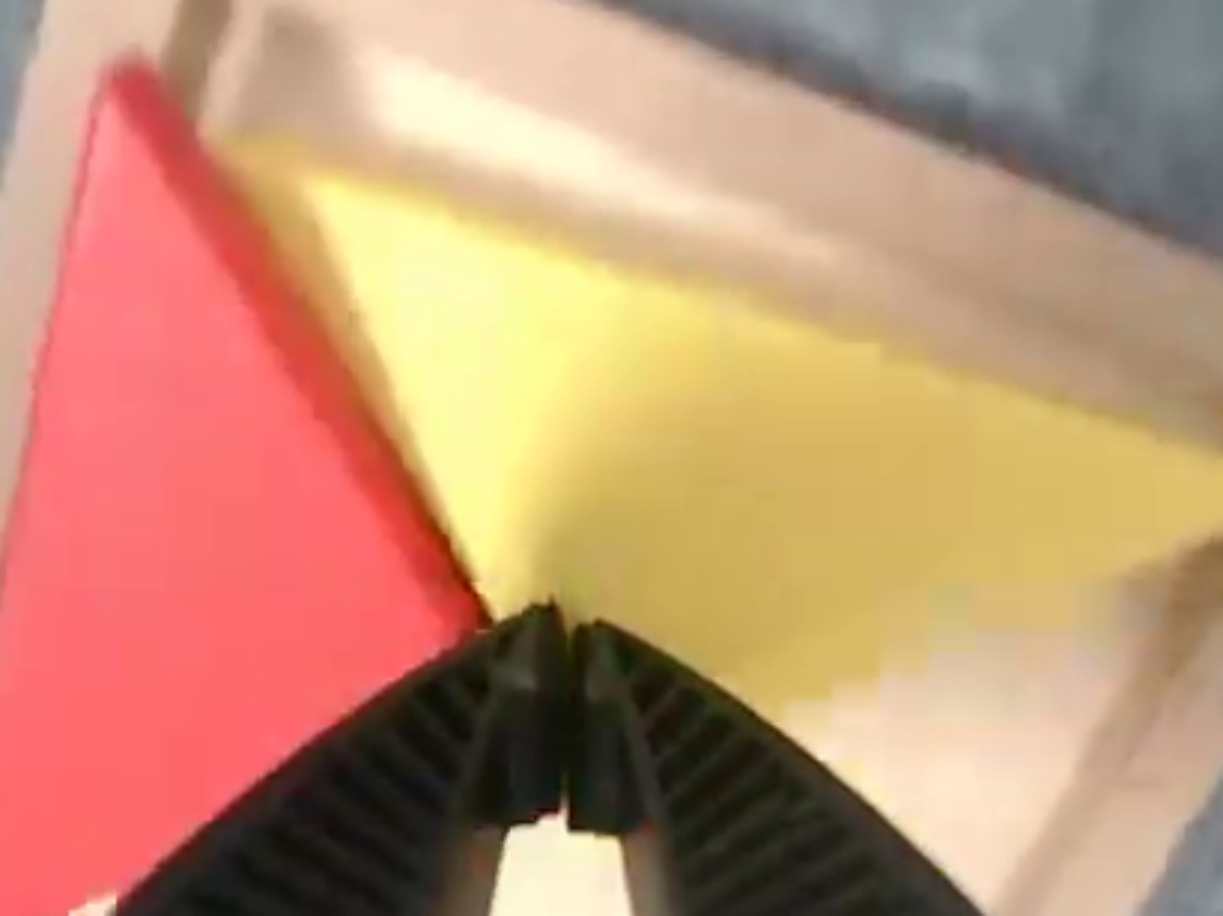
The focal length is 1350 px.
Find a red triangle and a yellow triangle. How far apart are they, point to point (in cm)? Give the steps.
Red triangle: pixel (228, 565), depth ≈ 12.4 cm
Yellow triangle: pixel (732, 481), depth ≈ 12.3 cm
Difference across the image ≈ 4.7 cm
Depth difference = 12.4 - 12.3 = 0.1 cm
Total distance = √(difference across the image² + depth difference²) = √(4.7² + 0.1²) = 4.7 cm
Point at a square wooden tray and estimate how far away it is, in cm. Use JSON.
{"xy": [293, 7], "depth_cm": 11.2}
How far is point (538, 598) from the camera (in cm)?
12.8
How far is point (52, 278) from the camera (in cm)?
12.2
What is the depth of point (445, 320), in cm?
12.0
